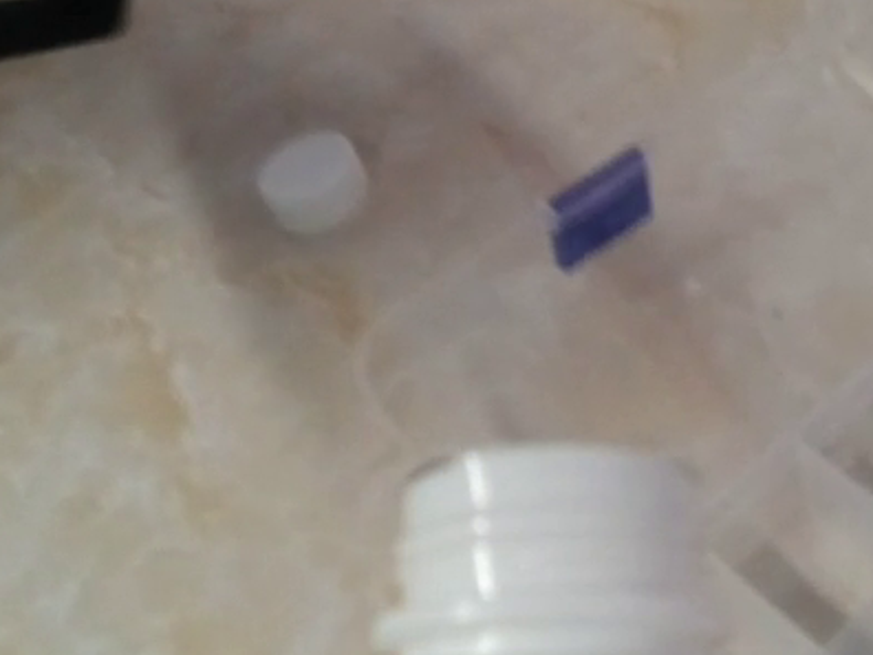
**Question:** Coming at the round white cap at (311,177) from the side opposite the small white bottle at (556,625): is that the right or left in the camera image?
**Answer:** Left

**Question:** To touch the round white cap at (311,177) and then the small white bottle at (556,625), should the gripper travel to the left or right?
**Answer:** Right

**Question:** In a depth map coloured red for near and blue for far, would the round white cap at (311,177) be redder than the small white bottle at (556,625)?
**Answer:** No

